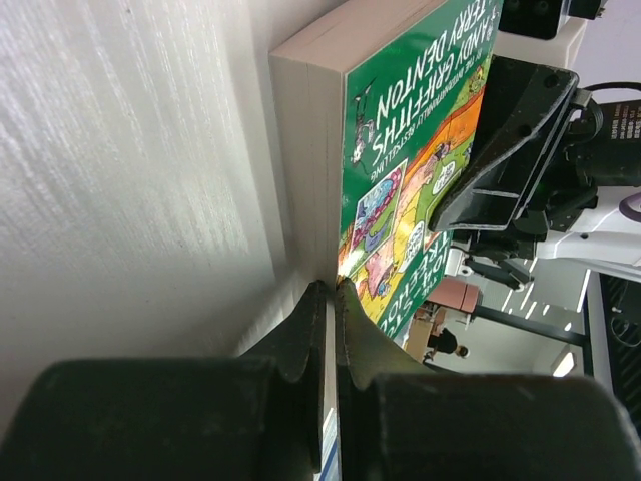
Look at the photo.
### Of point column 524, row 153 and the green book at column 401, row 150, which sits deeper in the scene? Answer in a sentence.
The farther one is point column 524, row 153.

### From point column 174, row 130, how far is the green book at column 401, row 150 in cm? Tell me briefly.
Close to 9.1 cm.

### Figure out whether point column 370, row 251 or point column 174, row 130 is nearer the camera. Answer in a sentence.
That would be point column 174, row 130.

